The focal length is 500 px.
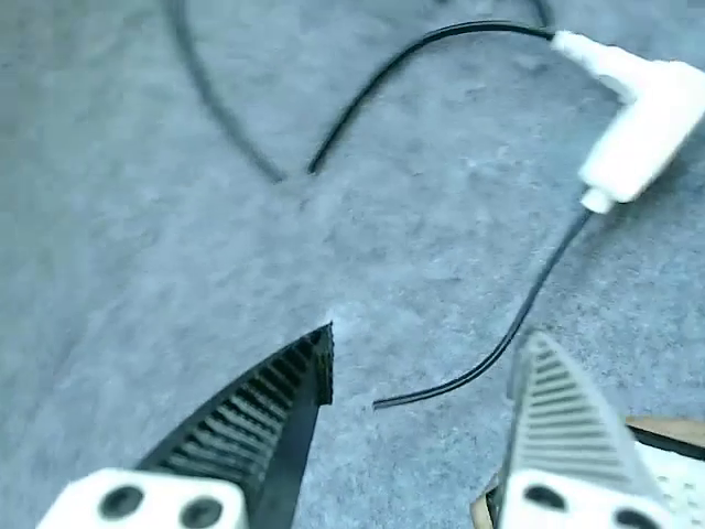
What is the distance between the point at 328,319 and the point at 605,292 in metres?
0.130

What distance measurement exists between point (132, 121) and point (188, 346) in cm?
12.4

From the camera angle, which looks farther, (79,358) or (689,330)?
(79,358)

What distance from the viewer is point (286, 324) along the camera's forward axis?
0.262 metres

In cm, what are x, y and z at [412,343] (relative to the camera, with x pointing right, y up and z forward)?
(2.9, -3.7, 24.8)

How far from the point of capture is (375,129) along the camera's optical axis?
0.235 m

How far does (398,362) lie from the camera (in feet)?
0.824

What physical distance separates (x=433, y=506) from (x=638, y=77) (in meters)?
0.219

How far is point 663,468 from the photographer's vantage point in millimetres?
214

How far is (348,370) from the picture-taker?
0.258m

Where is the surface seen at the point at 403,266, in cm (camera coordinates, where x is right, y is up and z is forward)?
(2.4, 0.1, 24.2)

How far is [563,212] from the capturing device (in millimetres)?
221

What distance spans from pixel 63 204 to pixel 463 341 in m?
0.230

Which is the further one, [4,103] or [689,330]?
[4,103]

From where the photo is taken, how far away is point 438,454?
0.254m

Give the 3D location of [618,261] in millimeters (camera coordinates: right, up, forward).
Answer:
(115, 3, 219)

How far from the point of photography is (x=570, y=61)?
0.692 ft

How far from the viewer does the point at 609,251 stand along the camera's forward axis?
0.720 ft

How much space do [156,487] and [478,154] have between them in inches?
7.60

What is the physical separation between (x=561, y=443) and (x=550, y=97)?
0.173 metres

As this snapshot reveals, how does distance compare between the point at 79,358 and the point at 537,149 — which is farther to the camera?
the point at 79,358
